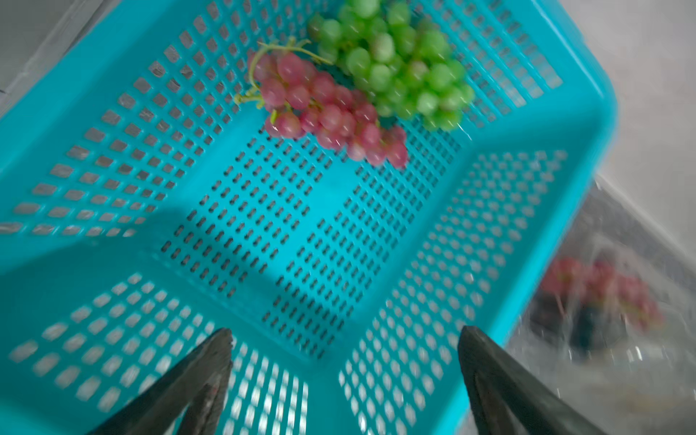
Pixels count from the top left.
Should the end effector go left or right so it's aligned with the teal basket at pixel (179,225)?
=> Left, no doubt.
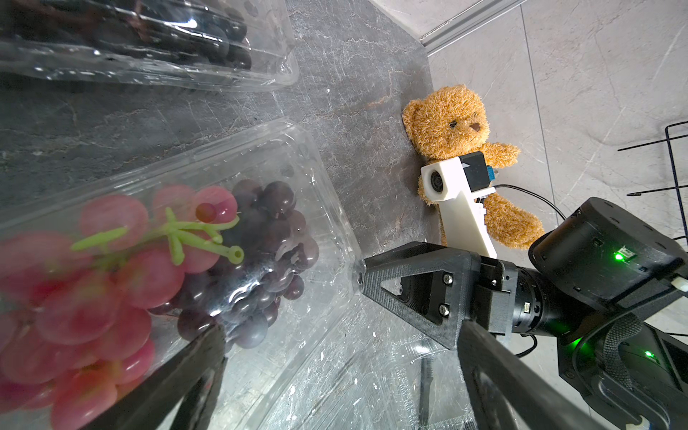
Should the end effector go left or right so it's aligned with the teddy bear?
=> Right, no doubt.
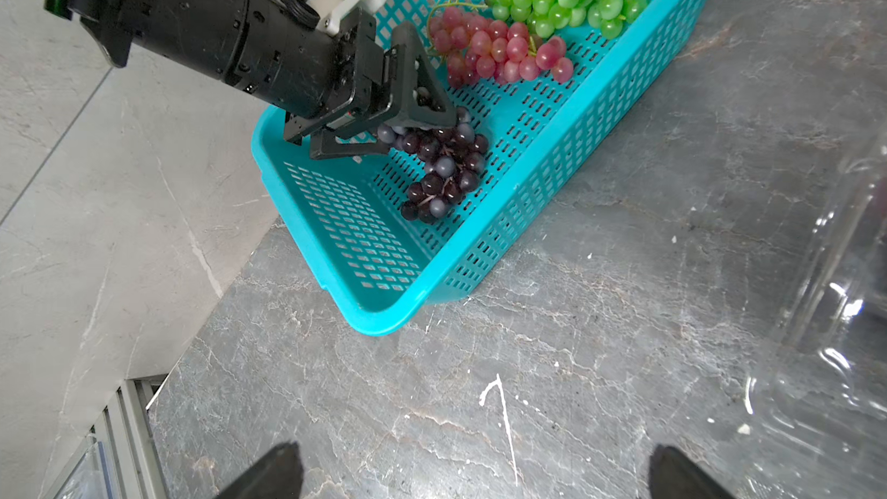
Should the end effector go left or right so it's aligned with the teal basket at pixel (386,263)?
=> Left, no doubt.
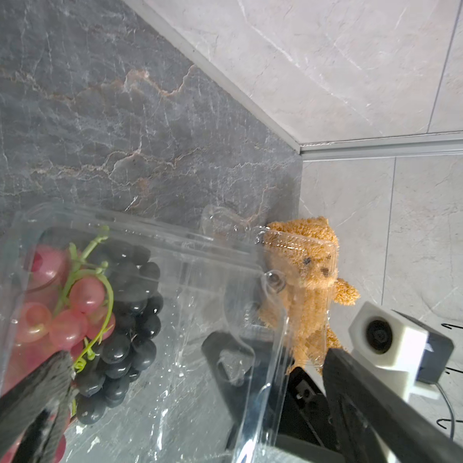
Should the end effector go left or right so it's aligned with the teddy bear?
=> Right, no doubt.
